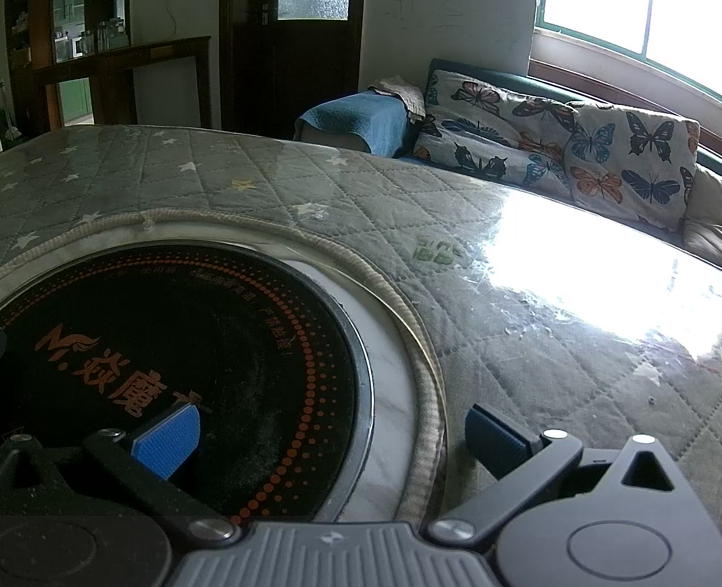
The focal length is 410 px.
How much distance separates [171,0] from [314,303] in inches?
104.69

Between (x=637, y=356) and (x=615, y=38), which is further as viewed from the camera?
(x=615, y=38)

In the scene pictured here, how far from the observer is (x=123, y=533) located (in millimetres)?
47

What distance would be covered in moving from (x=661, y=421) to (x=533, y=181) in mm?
1332

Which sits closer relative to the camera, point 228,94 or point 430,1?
point 430,1

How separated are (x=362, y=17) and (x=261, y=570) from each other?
2.075m

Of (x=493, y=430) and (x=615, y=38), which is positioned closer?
(x=493, y=430)

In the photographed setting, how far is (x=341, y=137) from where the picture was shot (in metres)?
1.112

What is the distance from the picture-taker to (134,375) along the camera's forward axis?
0.547ft

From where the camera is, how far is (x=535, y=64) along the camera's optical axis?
165.7 cm

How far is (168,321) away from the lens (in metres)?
0.198

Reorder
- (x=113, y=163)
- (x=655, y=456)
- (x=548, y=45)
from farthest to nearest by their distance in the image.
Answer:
(x=548, y=45) → (x=113, y=163) → (x=655, y=456)

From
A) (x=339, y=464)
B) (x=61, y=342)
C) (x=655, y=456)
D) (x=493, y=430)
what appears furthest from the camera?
(x=61, y=342)

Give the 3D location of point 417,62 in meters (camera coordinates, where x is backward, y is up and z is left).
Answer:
(-1.658, 1.056, -0.272)

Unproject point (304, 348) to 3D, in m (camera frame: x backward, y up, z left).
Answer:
(-0.194, -0.026, 0.027)

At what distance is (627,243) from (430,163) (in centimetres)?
112.5

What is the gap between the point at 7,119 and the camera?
2.717 metres

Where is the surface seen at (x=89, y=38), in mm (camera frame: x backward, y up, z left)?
(-1677, 1541, 1554)

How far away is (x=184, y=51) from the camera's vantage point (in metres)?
1.830

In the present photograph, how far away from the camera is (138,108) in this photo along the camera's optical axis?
2.327m

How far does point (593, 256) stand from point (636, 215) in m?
1.349

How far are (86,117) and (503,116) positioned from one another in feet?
13.558

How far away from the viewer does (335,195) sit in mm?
329
